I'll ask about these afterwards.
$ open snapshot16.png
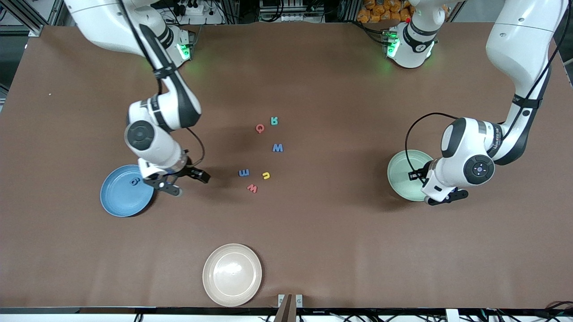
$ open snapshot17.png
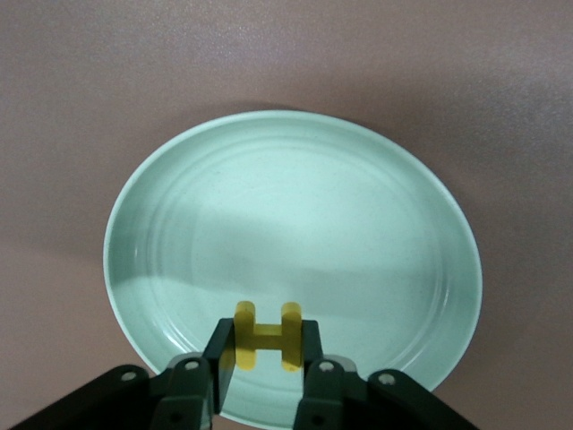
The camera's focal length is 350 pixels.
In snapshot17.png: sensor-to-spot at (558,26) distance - 15 cm
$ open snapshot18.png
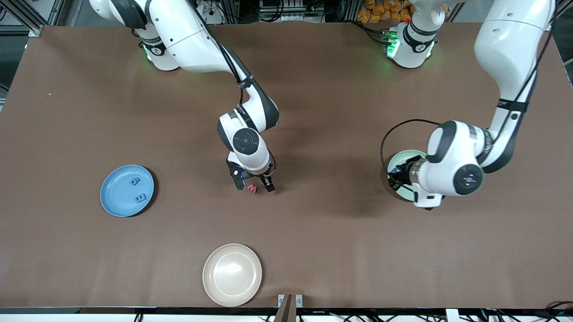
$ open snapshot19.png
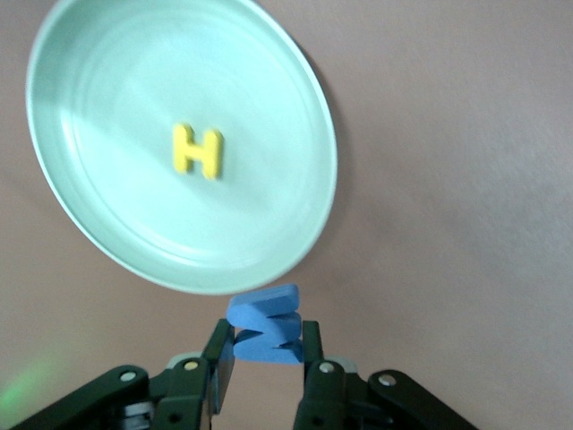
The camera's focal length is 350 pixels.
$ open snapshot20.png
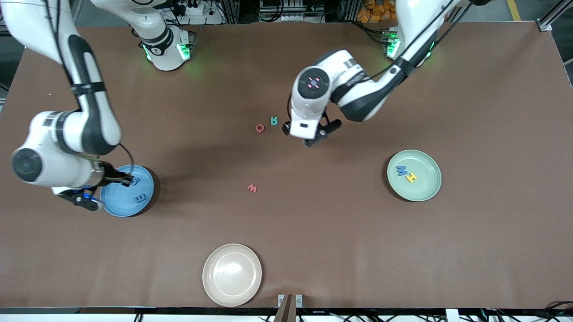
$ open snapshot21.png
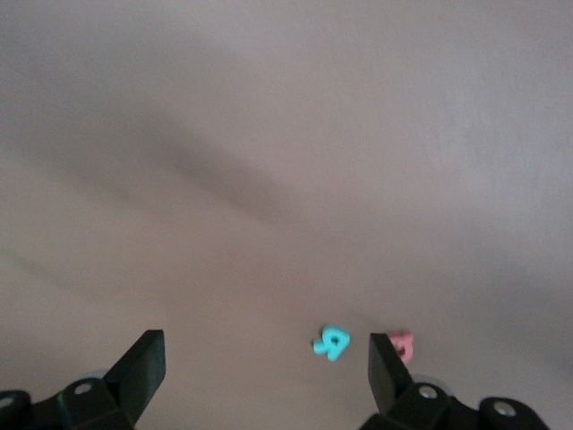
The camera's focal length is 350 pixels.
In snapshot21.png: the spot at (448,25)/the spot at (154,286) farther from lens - the spot at (154,286)
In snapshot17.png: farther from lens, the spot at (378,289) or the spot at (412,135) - the spot at (378,289)
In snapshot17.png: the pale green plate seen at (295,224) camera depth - 19 cm
